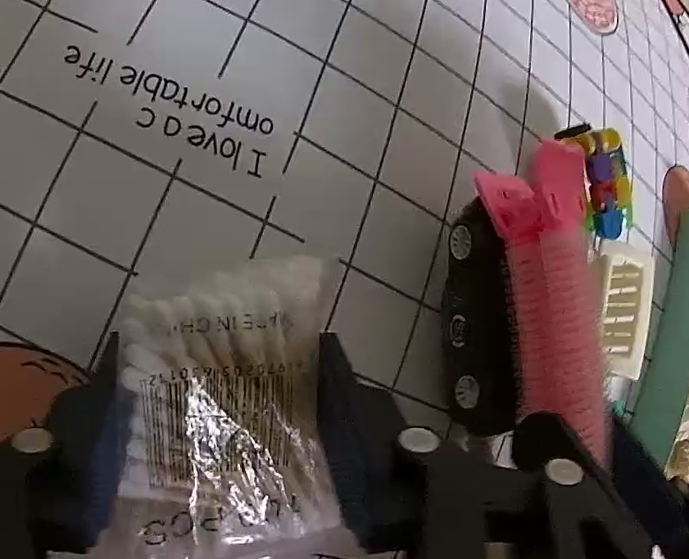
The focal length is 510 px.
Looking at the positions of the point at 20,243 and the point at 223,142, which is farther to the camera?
the point at 223,142

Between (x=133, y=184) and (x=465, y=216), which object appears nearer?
(x=133, y=184)

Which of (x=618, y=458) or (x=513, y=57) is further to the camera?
(x=513, y=57)

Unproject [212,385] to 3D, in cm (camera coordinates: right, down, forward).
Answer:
(-2.7, 2.3, 10.3)

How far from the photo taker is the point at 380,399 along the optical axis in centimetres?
10.1

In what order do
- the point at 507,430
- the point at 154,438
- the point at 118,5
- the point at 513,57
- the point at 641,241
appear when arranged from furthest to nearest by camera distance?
the point at 641,241 > the point at 513,57 > the point at 507,430 > the point at 118,5 > the point at 154,438

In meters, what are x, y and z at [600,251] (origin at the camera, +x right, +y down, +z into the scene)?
(0.103, -0.008, 0.183)

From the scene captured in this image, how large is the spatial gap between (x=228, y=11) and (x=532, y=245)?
117 millimetres

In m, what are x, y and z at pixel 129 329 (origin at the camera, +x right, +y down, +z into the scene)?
(-0.043, 0.011, 0.096)

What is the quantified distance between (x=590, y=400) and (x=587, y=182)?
82 millimetres

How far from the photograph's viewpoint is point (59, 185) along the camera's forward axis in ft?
0.384

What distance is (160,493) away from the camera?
9.8 centimetres

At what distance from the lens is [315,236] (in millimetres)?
150

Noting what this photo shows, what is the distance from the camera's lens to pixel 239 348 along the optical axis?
10.5 cm

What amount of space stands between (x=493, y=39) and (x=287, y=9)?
0.097m

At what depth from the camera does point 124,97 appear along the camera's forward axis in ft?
0.413

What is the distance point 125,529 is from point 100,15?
0.143 m

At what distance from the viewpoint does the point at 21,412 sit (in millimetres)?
110

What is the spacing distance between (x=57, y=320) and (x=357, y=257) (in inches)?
3.53

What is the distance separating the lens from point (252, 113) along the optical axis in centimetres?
14.3

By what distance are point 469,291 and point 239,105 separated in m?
0.089

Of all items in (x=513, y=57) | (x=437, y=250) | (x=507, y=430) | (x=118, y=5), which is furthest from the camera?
(x=513, y=57)

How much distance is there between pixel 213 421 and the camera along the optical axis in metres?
0.103
